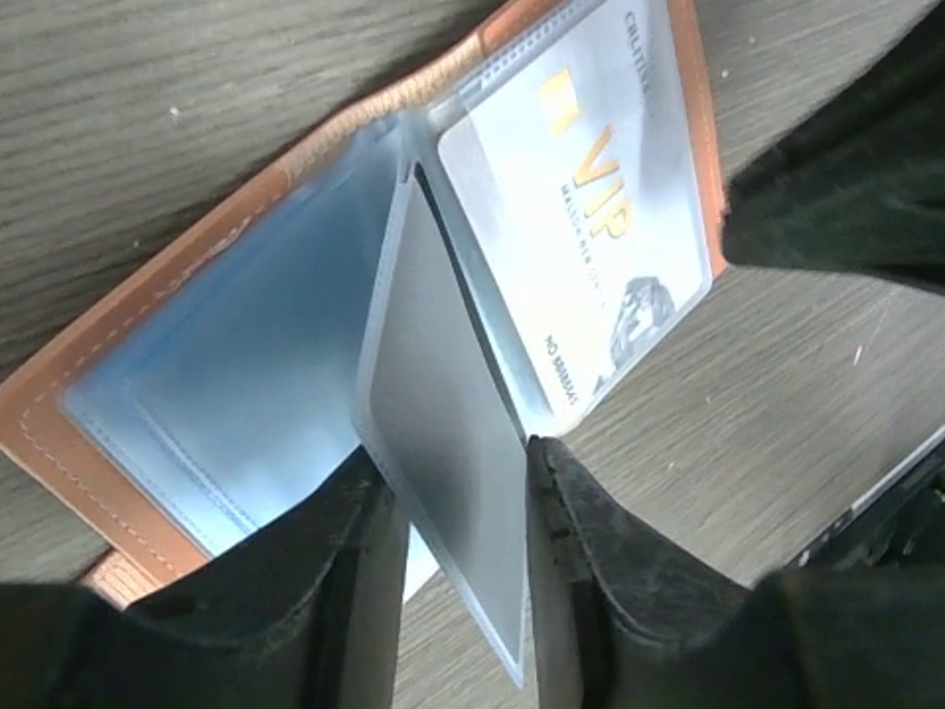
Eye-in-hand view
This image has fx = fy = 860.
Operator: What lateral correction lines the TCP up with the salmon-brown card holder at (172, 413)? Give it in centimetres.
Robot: 4.9 to the left
